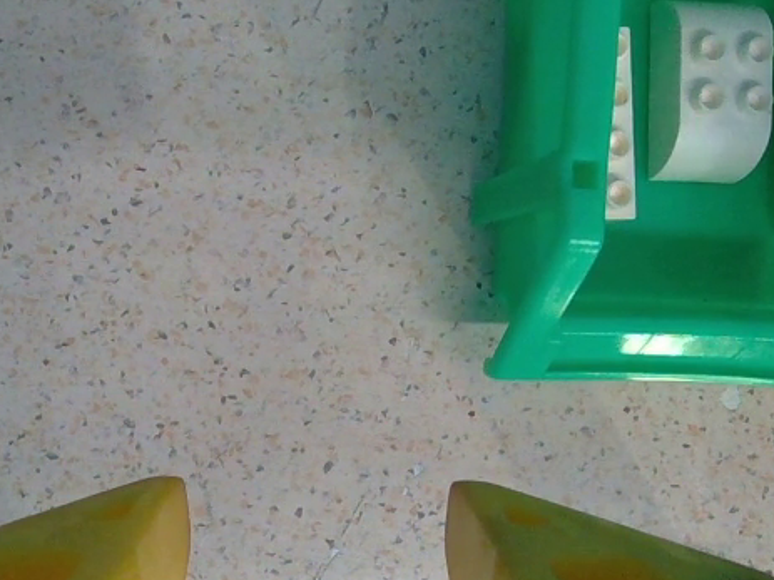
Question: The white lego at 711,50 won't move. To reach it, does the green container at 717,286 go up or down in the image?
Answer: up

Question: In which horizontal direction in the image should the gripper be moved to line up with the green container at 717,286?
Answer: right

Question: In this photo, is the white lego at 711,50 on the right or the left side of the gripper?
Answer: right

